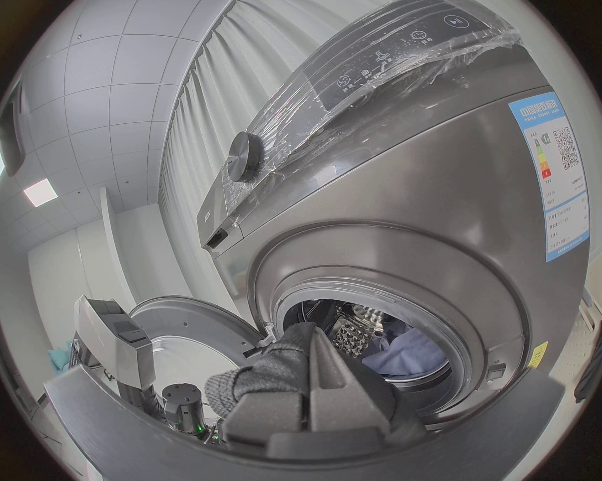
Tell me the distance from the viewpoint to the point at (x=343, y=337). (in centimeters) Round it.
50
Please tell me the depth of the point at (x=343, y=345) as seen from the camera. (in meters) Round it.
0.48
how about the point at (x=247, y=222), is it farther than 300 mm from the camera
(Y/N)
N.
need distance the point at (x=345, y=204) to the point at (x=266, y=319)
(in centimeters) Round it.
30
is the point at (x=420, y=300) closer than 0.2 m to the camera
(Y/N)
Y.
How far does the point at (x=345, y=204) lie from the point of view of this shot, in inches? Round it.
5
